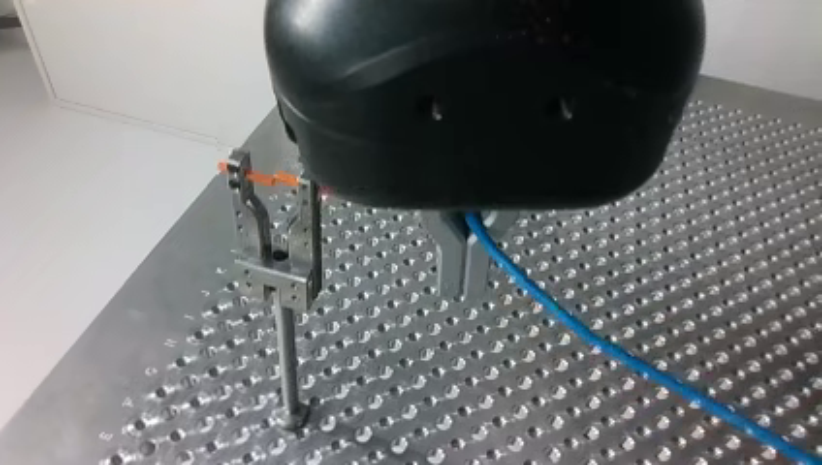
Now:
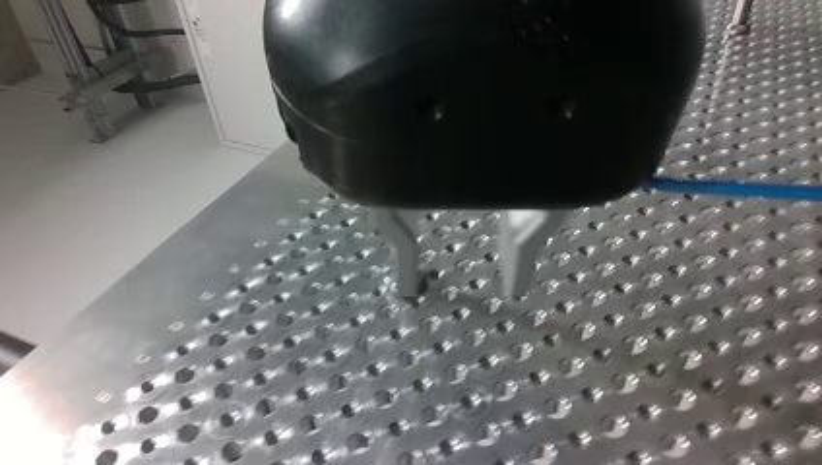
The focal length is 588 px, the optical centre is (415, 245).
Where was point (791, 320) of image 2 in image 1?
[581, 438]
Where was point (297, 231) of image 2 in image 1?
[186, 354]
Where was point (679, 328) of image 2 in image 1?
[504, 449]
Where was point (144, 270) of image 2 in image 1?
[36, 405]
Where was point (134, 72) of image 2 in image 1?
out of view
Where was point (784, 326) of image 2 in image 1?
[575, 443]
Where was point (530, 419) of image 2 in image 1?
out of view
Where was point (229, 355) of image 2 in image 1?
out of view
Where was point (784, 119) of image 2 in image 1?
[593, 228]
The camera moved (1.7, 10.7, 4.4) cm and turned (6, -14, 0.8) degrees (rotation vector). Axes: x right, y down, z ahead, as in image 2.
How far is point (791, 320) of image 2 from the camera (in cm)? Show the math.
Match in image 1: (581, 438)
Lens distortion: small
With the camera's turn undone = (581, 438) rotated by (-6, 14, -0.8) degrees = (767, 532)
Shift in y = 532 - 320 = 212 px
Pixels from centre = 532 - 245 = 287 px
Depth = (focal length * move down - pixels from centre * move ahead) / shift = (588 * 10.7 - 287 * 4.4) / 212 = (6291.6 - 1262.8) / 212 = 5028.8 / 212 = 23.7 cm
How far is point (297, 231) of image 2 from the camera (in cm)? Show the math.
Match in image 1: (186, 354)
Lens distortion: small
With the camera's turn undone = (186, 354) rotated by (-6, 14, -0.8) degrees = (338, 413)
Shift in y = 413 - 231 = 182 px
Pixels from centre = 413 - 245 = 168 px
Depth = (focal length * move down - pixels from centre * move ahead) / shift = (588 * 10.7 - 168 * 4.4) / 182 = (6291.6 - 739.2) / 182 = 5552.4 / 182 = 30.5 cm
